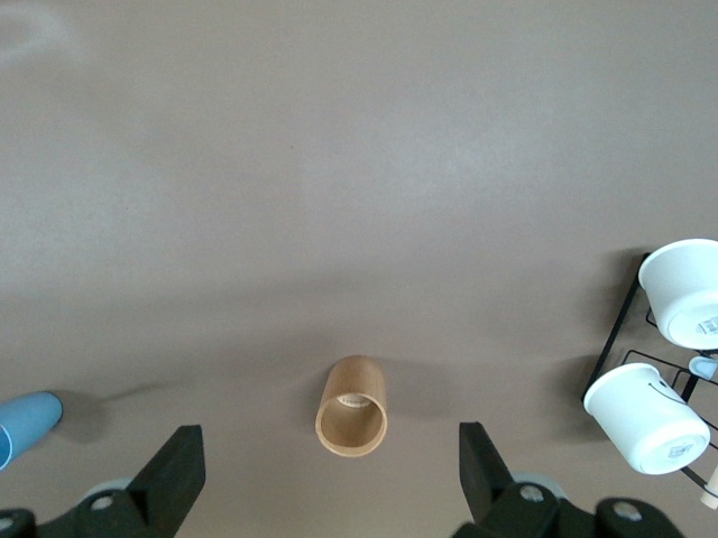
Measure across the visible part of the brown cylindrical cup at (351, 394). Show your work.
Physical span ≈ 13.2 cm
Endpoints: (351, 356), (351, 456)
Span in the image = 456 - 356 = 100 px
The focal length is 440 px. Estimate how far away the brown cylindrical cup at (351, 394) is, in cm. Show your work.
Depth = focal length × physical span / span in the image = 440 × 13.2 / 100 = 58.1 cm
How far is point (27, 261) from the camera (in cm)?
61.4
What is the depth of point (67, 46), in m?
0.567
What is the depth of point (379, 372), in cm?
58.9
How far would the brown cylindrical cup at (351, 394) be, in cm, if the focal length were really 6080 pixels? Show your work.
Depth = focal length × physical span / span in the image = 6080 × 13.2 / 100 = 802.6 cm
